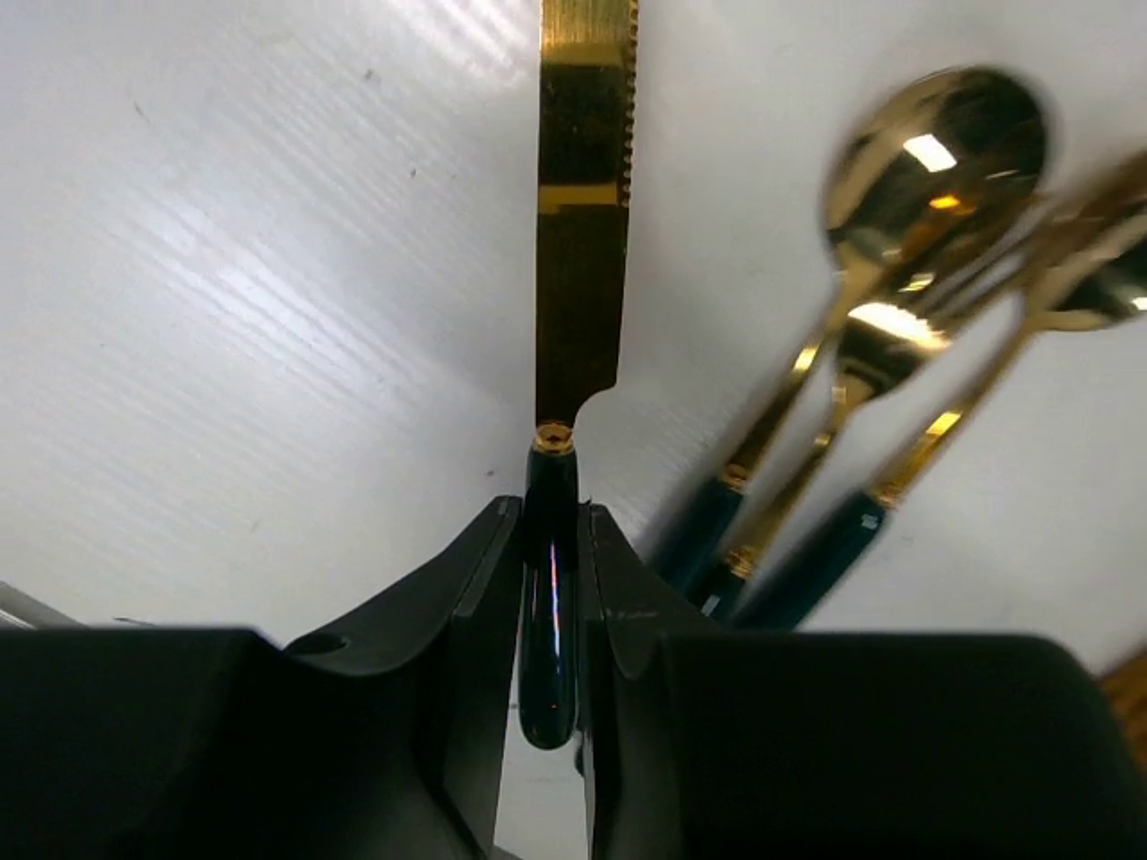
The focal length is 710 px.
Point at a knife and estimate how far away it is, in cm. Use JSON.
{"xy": [586, 34], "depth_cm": 11.5}
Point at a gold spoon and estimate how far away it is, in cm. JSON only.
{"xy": [938, 174], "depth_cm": 14.7}
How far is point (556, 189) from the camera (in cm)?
12.1
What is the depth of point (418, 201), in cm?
15.2
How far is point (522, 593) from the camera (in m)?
0.14
